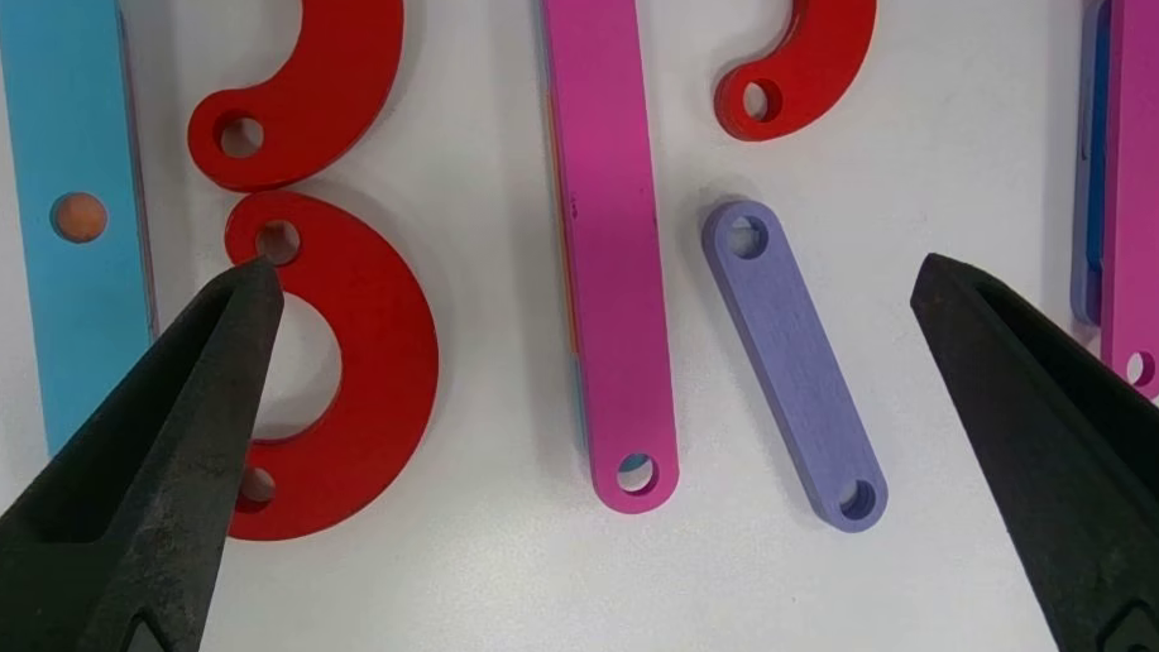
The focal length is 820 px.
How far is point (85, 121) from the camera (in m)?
0.150
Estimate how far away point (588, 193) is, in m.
0.178
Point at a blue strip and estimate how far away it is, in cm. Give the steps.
Pixel: (62, 48)
Edge pixels: (15, 168), (135, 154)
Span in the image = √((135 − 15)² + (168 − 154)²) = 121 px
Physical span ≈ 2.1 cm
Depth = focal length × physical span ÷ span in the image = 820 × 2.1 ÷ 121 = 14.2 cm
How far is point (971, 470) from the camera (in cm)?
21.6
